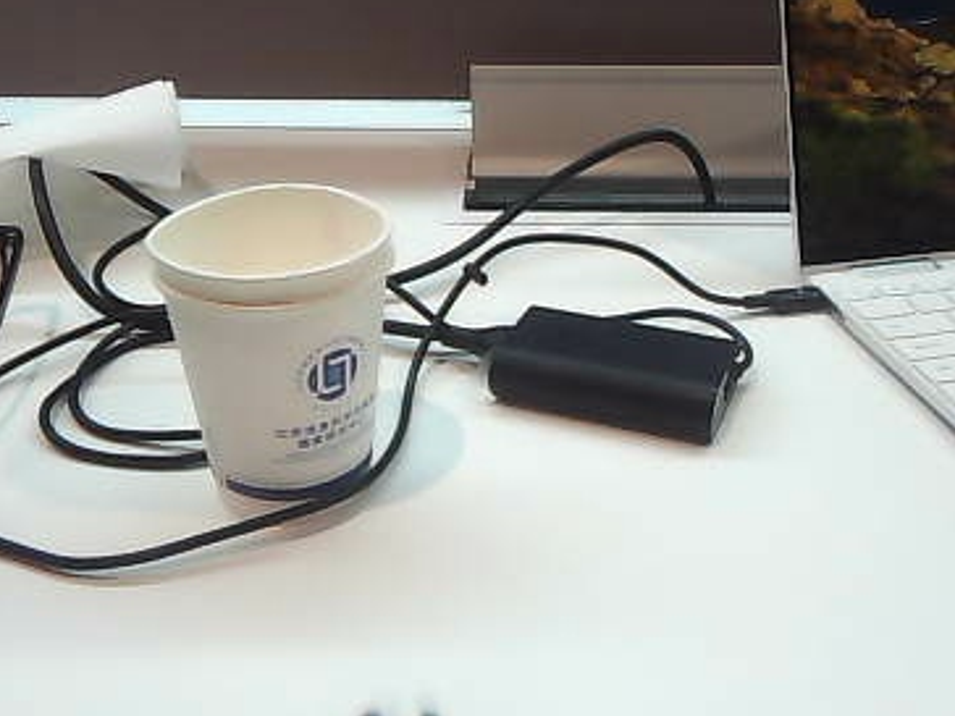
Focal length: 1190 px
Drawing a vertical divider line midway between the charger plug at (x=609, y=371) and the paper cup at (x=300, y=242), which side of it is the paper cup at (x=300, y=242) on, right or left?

Left.

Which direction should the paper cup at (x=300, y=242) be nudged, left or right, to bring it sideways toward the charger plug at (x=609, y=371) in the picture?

Right.

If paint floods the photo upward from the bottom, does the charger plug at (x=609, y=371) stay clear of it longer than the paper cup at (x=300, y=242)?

No.

